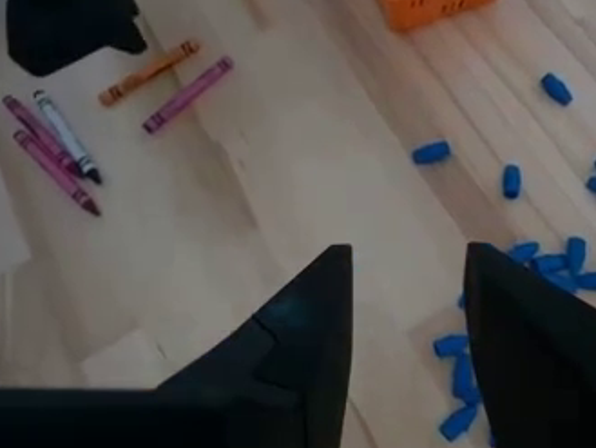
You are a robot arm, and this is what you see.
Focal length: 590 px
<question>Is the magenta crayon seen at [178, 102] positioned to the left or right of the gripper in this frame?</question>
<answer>Left</answer>
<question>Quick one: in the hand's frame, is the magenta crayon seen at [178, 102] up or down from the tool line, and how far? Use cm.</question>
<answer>Down: 4.9 centimetres</answer>
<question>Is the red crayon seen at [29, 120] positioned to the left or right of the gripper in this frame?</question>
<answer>Left</answer>
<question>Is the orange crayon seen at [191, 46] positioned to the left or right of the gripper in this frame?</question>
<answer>Left</answer>
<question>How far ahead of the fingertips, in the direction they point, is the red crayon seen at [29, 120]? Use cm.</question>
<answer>Approximately 30.8 centimetres</answer>
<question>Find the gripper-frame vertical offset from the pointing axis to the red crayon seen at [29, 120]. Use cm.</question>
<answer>Down: 6.1 centimetres</answer>
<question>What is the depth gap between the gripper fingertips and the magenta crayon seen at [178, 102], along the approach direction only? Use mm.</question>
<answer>Approximately 312 millimetres</answer>
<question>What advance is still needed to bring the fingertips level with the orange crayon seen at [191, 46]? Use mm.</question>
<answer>Approximately 344 millimetres</answer>
